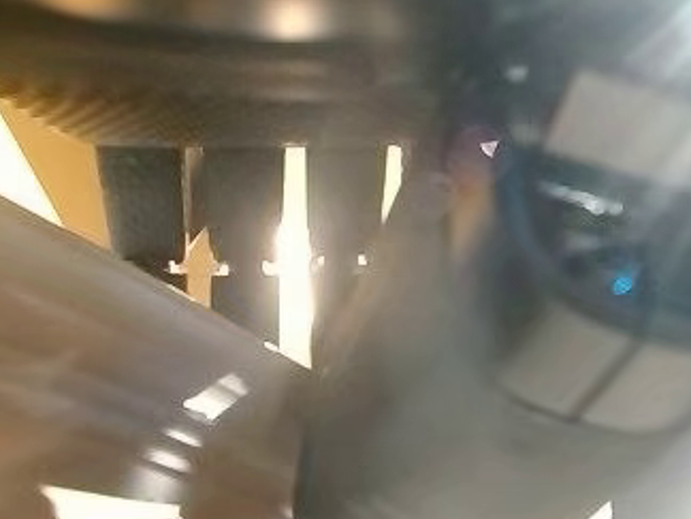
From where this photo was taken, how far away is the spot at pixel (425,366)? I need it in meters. It's roughly 0.065 meters from the lens.
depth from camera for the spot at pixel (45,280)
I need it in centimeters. Maybe 10.0 centimeters.
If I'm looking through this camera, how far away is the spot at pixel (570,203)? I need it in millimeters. About 56 millimeters from the camera.
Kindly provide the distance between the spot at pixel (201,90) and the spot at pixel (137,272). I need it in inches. Approximately 1.7 inches.
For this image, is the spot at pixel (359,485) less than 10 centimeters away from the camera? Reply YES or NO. YES.
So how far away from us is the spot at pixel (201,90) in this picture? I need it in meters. That's 0.073 meters.
